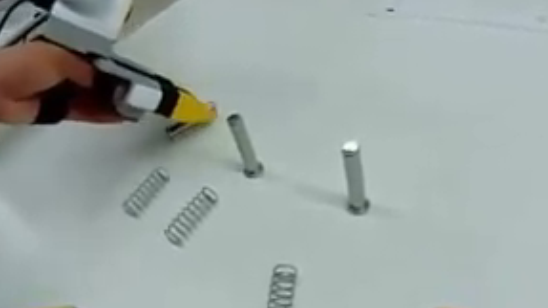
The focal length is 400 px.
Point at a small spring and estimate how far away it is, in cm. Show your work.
Pixel: (136, 205)
Endpoints: (126, 213), (167, 172)
Apparent size = √((167 - 126)² + (213 - 172)²) = 58 px
Actual size ≈ 5.5 cm
Depth = focal length × actual size / apparent size = 400 × 5.5 / 58 = 37.9 cm
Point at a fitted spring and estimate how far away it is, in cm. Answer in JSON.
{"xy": [195, 211], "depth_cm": 33.0}
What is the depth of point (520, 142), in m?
0.28
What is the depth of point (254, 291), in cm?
25.6
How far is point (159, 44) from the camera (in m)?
0.66
